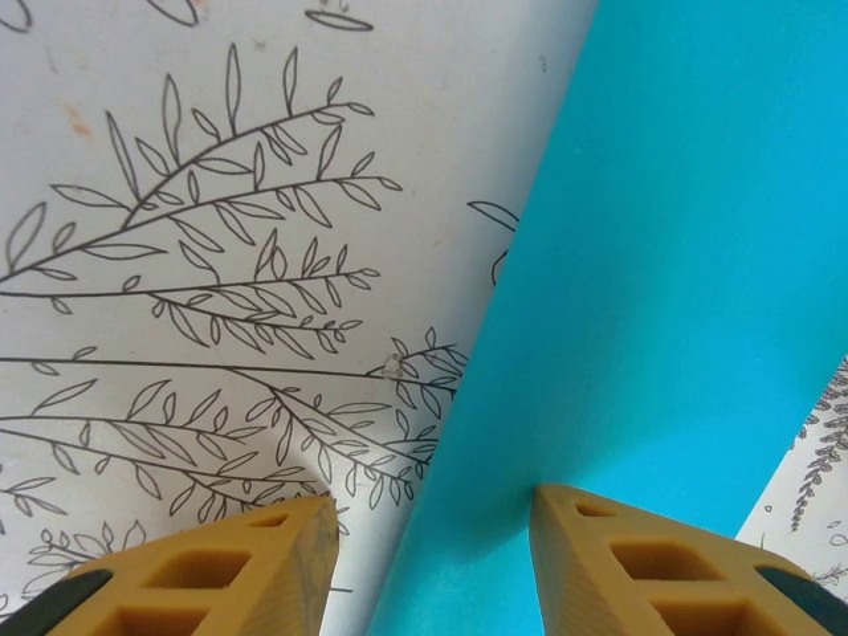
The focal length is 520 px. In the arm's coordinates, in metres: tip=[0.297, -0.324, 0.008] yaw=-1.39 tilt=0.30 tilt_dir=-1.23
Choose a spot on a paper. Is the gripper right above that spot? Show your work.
Paper: at (263, 199)
Going straight down, the gripper lands at: (427, 509)
Offset right in the picture ≈ -0.021 m
Offset up in the picture ≈ 0.057 m
Picture right, in the arm's axes = (cos(yaw), sin(yaw)) = (cos(-1.39), sin(-1.39)) = (0.180, -0.984)
Picture up, in the arm's axes = (-sin(yaw), cos(yaw)) = (0.984, 0.180)
Move = offset right × picture right + offset up × picture up = -0.021 × (0.180, -0.984) + 0.057 × (0.984, 0.180) = (0.052, 0.031) m
Goal = tip + move = (0.297, -0.324) + (0.052, 0.031) = (0.349, -0.293) m
Length of the move = √(0.052² + 0.031²) = 0.061 m
Lined up (within 0.02 m)? 0.061 ≥ 0.02, so no
